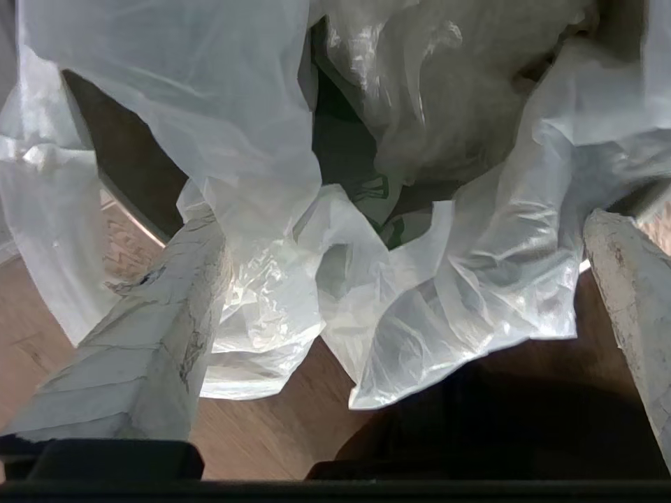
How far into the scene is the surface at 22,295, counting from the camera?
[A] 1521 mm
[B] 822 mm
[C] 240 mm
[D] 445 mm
B
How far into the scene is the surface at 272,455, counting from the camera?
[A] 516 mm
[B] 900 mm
B
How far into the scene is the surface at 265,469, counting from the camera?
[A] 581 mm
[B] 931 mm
B
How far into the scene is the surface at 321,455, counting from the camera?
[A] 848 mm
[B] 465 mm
A
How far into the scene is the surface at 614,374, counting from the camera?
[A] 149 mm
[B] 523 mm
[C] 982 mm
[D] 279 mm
B
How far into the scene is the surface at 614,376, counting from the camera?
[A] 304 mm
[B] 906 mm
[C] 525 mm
C
